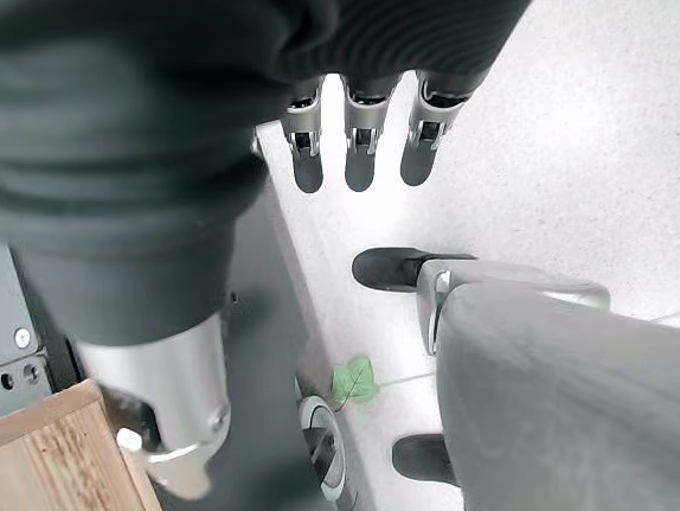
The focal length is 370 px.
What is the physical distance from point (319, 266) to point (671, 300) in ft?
1.587

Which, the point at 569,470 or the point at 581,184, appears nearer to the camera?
the point at 569,470

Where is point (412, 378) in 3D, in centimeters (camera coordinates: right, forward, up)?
(11.5, 59.6, -19.7)

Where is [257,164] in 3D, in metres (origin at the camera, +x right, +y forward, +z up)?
(-0.015, 0.067, 0.016)

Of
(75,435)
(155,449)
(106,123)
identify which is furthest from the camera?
(75,435)

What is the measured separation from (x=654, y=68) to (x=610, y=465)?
1.985ft

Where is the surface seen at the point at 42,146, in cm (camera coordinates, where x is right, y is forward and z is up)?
(-3.8, 4.6, 1.4)

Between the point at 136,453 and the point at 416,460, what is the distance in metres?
0.570

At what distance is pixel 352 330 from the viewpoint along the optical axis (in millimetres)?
617

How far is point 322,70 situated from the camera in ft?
0.268

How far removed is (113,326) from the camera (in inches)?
2.57

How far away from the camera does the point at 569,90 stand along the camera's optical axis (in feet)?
1.759

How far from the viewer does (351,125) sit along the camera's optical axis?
0.166 metres

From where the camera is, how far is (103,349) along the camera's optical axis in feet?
0.224

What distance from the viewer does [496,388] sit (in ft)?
0.482

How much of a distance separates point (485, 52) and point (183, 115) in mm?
76

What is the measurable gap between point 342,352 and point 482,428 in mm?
483

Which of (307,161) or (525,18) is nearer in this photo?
(307,161)

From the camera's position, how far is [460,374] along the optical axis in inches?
6.80

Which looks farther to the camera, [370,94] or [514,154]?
[514,154]

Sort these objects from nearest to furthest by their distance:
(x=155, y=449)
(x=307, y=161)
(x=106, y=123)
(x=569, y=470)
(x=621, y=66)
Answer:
1. (x=106, y=123)
2. (x=155, y=449)
3. (x=569, y=470)
4. (x=307, y=161)
5. (x=621, y=66)

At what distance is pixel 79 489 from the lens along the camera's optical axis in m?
0.125

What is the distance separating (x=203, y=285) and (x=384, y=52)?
6.2cm
